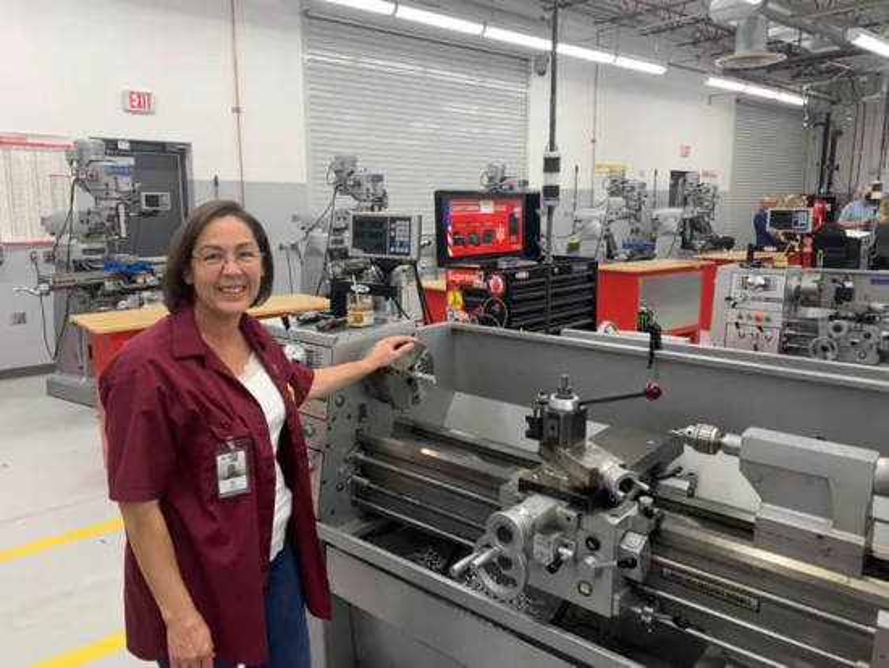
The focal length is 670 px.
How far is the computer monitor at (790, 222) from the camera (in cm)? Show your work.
Edges: (767, 221), (813, 221)
True span ≈ 28.9 cm
Span in pixels = 813 − 767 = 46 px
Depth = focal length × true span ÷ span in pixels = 670 × 28.9 ÷ 46 = 420.9 cm
